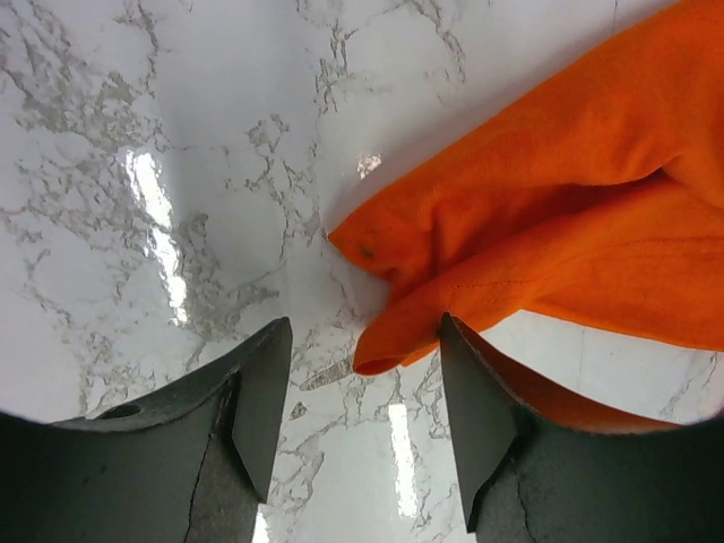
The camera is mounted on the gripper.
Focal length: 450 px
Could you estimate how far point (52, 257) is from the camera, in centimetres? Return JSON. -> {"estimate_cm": 13.0}
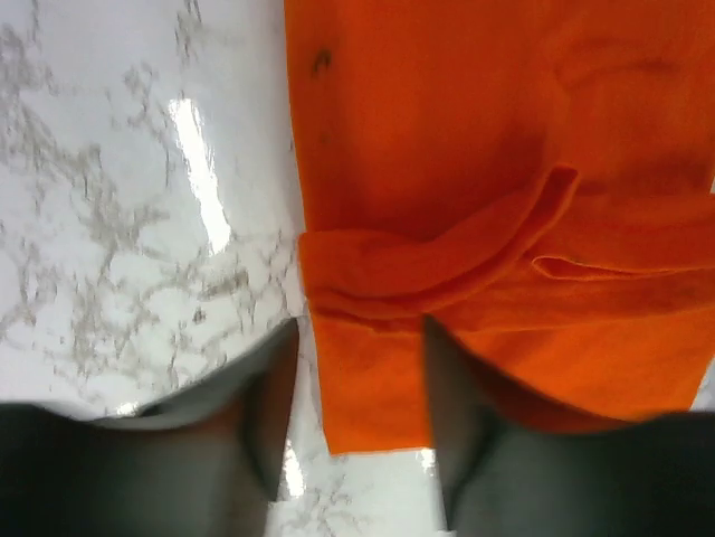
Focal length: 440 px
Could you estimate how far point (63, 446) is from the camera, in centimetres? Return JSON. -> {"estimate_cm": 3.8}
